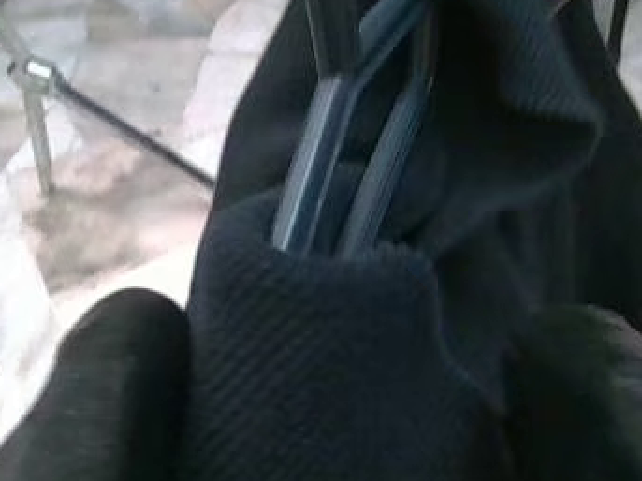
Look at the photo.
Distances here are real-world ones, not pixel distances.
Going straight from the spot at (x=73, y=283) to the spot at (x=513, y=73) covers 1161 millimetres.
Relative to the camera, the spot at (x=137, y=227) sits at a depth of 1207 millimetres.
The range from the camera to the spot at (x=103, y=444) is 62 millimetres.
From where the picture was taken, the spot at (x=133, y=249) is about 1184 millimetres away.
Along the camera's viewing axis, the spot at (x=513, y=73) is 105 millimetres out.
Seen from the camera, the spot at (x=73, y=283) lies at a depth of 1185 millimetres.
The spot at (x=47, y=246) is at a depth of 1250 millimetres.
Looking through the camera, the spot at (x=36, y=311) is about 1178 millimetres away.
